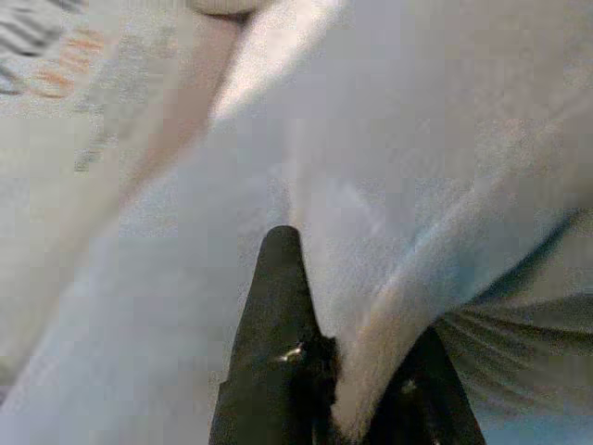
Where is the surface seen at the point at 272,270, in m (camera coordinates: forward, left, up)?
(0.069, 0.005, -0.009)

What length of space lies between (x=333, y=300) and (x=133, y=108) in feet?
2.110

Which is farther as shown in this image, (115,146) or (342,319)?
(115,146)

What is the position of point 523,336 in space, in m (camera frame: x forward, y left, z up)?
(0.074, -0.045, -0.023)

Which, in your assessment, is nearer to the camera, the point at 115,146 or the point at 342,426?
the point at 342,426

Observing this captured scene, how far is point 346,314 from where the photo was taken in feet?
0.198

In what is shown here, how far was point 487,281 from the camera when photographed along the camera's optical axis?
0.205 ft

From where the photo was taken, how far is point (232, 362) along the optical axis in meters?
0.060

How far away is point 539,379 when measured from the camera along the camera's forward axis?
7.5 cm

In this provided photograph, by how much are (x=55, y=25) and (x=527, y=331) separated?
2.502 ft

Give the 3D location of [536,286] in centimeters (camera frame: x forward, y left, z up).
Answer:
(6.4, -4.1, -1.1)

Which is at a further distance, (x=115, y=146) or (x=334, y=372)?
(x=115, y=146)

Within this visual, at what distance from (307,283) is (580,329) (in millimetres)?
50

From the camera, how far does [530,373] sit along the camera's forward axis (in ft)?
0.248

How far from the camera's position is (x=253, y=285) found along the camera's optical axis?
0.227ft

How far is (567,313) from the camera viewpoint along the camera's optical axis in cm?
6.5

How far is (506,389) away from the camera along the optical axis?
0.256ft

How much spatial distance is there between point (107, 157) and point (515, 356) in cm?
57.8

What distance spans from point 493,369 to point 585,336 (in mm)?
18

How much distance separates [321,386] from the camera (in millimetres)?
57
